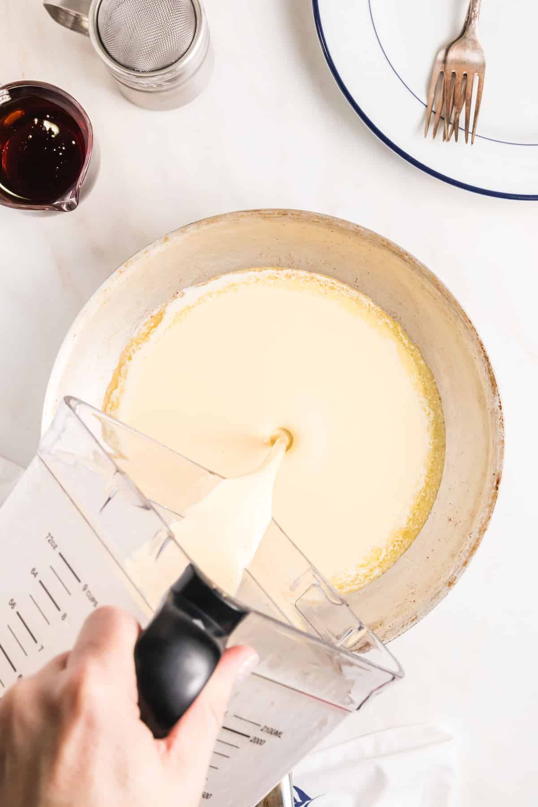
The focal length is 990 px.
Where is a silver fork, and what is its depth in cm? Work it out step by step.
Location: (439, 86)
Endpoints: (426, 136), (468, 10)
Apparent size = sqrt((468 - 426)^2 + (136 - 10)^2) = 133 px
Real size ≈ 8.2 cm
Depth = focal length * real size / apparent size = 990 * 8.2 / 133 = 61.0 cm
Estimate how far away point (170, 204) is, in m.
0.650
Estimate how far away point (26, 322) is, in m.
0.655
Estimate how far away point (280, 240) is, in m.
0.611
